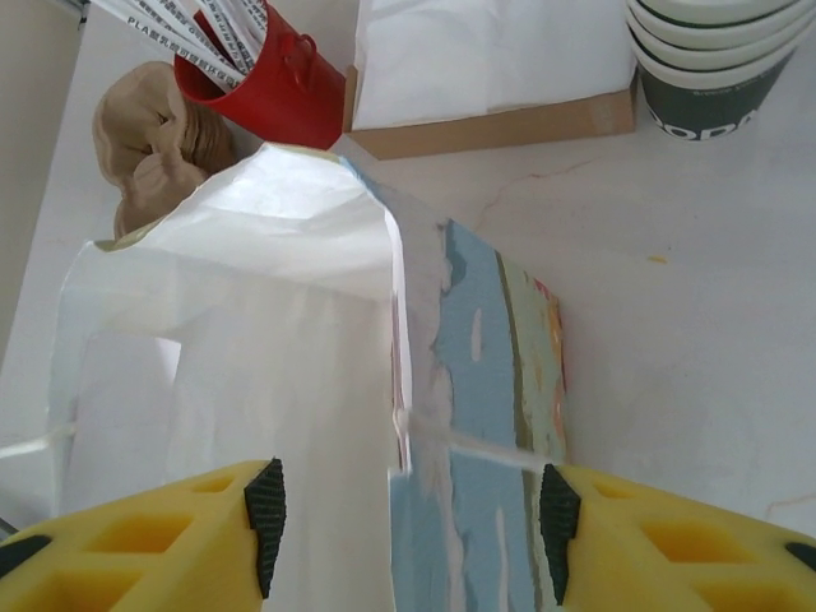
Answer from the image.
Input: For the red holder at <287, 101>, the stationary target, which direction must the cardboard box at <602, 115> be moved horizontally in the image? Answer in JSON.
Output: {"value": "left"}
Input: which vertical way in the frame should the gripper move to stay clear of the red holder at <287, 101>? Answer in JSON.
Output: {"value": "down"}
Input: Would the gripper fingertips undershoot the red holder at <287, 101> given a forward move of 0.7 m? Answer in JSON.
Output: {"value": false}
